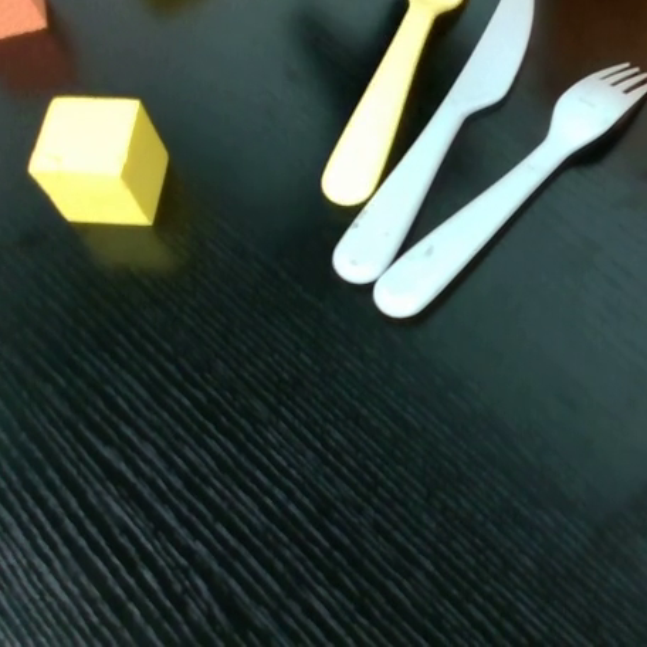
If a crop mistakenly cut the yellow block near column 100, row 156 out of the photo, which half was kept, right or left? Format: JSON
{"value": "right"}
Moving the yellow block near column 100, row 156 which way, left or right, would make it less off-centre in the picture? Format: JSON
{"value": "right"}
